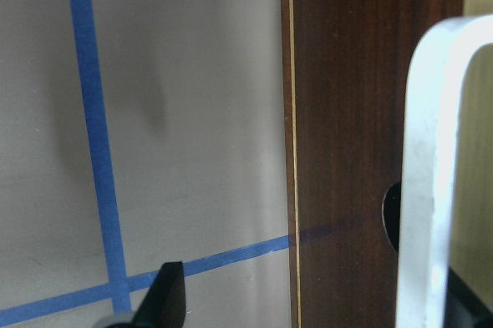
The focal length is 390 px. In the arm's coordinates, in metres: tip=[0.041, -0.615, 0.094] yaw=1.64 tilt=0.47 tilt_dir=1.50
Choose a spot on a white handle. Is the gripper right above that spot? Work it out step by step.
White handle: pixel (444, 52)
Going straight down, the gripper lands at: (220, 195)
Gap right in the picture ≈ 0.010 m
Gap up in the picture ≈ 0.086 m
Picture right, in the arm's axes = (cos(yaw), sin(yaw)) = (cos(1.64), sin(1.64)) = (-0.069, 0.998)
Picture up, in the arm's axes = (-sin(yaw), cos(yaw)) = (-0.998, -0.069)
Move = gap right * picture right + gap up * picture up = 0.010 * (-0.069, 0.998) + 0.086 * (-0.998, -0.069) = (-0.087, 0.004) m
New position = tip + move = (0.041, -0.615) + (-0.087, 0.004) = (-0.046, -0.611) m
Length of the move = sqrt((-0.087)^2 + 0.004^2) = 0.087 m
Lined up (within 0.02 m)? 0.087 >= 0.02, so no
